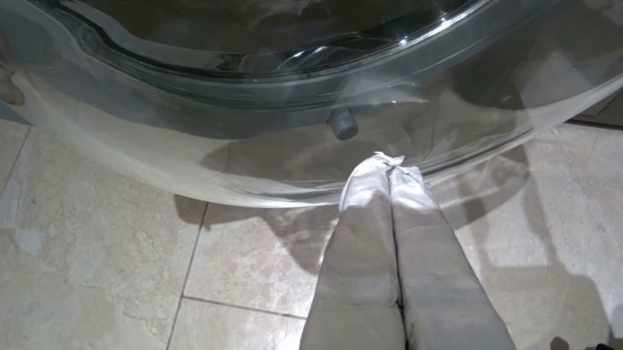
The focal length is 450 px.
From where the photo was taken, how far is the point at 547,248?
680 millimetres

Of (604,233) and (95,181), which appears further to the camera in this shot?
(95,181)

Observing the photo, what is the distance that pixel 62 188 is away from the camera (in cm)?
78.4

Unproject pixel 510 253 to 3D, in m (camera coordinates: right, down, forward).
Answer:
(0.310, 0.123, 0.683)

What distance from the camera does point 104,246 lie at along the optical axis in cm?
74.2

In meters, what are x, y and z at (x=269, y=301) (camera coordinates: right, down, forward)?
(-0.065, 0.194, 0.690)

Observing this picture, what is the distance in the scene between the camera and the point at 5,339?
704 mm

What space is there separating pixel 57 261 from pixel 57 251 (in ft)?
0.056

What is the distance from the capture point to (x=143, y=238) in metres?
0.741

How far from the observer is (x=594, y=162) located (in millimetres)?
724

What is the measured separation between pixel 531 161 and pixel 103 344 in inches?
28.95

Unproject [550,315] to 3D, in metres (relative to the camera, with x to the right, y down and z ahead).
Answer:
(0.358, 0.211, 0.644)

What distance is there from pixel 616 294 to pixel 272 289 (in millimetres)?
527

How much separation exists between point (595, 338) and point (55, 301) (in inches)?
32.40

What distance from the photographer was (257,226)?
73.3 cm

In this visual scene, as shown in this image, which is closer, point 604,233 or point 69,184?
point 604,233

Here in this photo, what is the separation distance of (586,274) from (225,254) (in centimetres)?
56.4

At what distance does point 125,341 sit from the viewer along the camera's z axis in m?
0.687

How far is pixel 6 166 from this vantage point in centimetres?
80.7

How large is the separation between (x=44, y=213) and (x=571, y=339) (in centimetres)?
85.2
